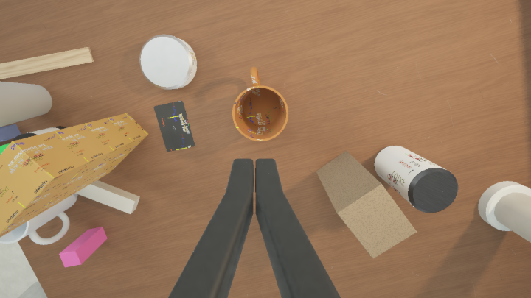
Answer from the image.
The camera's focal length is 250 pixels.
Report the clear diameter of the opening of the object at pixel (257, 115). 2.9 inches
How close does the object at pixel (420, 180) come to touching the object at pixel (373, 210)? 0.8 inches
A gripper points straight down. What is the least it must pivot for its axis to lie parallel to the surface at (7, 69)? 90 degrees
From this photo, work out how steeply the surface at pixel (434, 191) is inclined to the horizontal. 0 degrees
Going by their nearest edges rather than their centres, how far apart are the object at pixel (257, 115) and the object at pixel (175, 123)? 3.9 inches
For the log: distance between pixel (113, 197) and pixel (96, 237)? 3.5 inches
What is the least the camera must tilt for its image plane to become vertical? 74 degrees
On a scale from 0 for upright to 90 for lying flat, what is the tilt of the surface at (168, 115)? 90 degrees
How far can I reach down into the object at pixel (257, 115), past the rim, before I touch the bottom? 3.4 inches
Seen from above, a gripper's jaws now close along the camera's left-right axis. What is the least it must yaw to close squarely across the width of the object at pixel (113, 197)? 70 degrees
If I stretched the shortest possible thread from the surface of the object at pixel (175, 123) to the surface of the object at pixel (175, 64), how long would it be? 0.8 inches
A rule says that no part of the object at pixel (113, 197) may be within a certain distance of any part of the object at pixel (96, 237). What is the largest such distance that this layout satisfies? 2.5 inches
